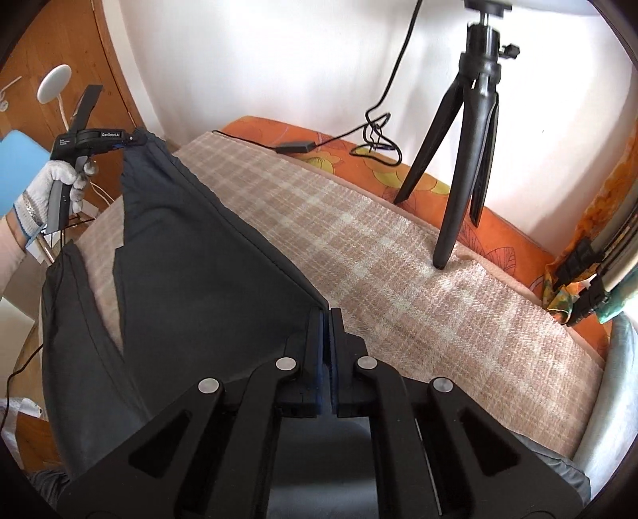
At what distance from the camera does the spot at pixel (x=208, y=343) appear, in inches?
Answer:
7.2 inches
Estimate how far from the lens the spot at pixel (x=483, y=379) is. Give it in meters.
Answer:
0.146 meters
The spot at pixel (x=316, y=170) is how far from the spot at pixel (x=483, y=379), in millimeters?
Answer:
295 millimeters
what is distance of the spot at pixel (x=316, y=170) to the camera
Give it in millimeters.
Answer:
302 millimeters
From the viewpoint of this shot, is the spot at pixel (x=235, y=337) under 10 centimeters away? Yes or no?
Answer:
no
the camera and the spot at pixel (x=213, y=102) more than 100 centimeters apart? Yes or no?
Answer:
no
